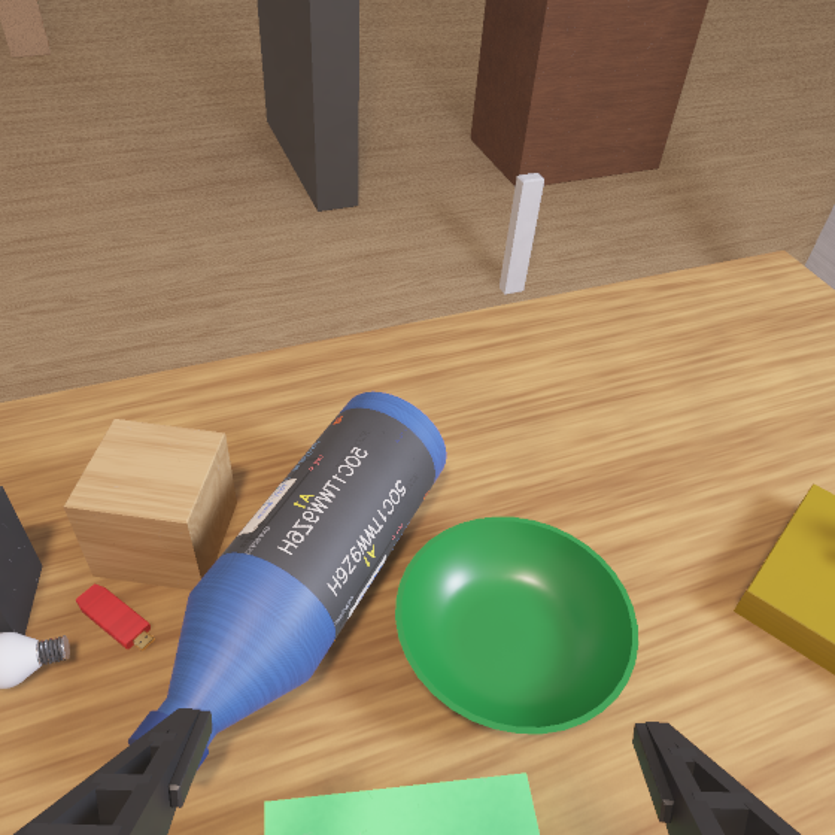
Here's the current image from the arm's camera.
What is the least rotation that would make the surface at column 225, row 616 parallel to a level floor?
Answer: 27 degrees
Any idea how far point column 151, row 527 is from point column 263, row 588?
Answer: 7.4cm
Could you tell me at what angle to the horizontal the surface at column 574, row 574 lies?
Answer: 49 degrees
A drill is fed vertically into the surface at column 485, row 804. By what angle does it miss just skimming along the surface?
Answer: 90 degrees
